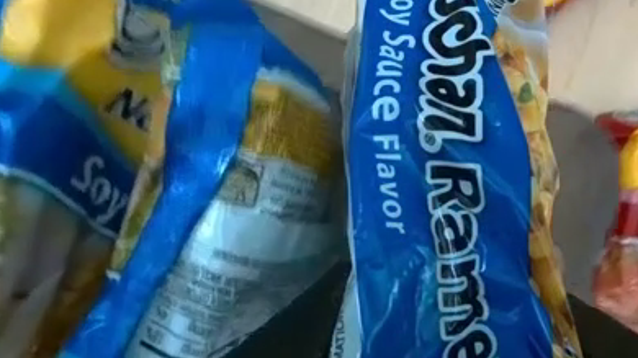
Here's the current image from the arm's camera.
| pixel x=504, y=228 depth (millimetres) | 69 |
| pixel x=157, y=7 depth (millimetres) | 119 |
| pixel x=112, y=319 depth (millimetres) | 94 |
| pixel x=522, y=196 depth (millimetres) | 72 |
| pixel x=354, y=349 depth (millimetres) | 67 |
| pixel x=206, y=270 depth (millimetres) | 92 |
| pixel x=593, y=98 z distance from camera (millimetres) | 228 |
